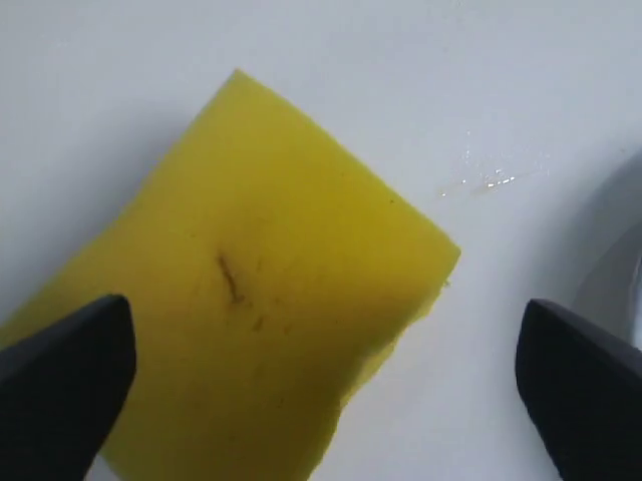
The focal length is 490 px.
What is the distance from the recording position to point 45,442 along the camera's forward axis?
0.087 m

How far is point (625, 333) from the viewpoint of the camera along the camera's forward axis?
18.3cm

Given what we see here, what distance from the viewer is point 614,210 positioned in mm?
226

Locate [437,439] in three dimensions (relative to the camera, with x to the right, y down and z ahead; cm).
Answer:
(4.7, 8.7, 19.8)

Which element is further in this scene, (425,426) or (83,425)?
(425,426)

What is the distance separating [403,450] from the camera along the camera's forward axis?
0.644ft

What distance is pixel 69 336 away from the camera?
9.4 cm

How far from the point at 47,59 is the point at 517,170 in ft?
0.775

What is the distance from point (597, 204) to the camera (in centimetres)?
22.7

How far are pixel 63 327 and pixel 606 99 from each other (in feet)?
0.830

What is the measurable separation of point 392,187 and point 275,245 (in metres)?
0.099

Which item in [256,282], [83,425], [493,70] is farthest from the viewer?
[493,70]

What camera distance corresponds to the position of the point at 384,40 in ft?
0.834

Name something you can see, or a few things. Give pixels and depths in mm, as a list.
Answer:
- faint wet glint (491, 180): 231 mm
- sponge (256, 261): 144 mm

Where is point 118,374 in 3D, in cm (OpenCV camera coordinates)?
(-4.6, 3.5, 11.3)

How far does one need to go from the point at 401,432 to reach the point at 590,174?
14.5cm

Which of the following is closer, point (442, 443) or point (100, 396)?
point (100, 396)

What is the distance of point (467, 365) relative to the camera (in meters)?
0.206
